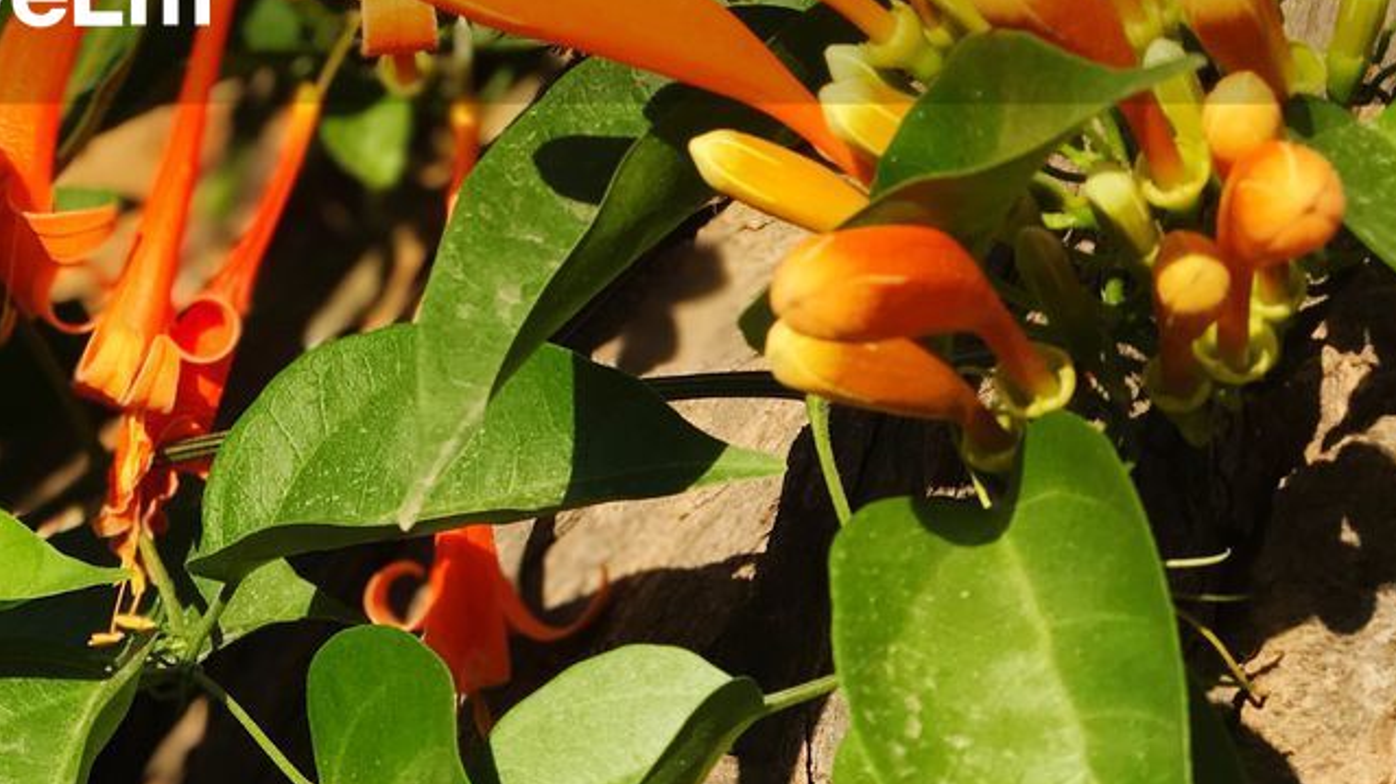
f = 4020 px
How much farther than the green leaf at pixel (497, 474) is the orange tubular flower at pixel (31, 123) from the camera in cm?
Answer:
6.4
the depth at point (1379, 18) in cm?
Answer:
35.0
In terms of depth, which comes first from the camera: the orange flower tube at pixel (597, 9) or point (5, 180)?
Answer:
orange flower tube at pixel (597, 9)
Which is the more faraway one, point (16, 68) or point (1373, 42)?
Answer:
point (16, 68)
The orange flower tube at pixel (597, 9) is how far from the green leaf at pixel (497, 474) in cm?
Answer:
4.2
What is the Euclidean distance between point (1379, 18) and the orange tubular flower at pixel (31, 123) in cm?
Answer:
13.5
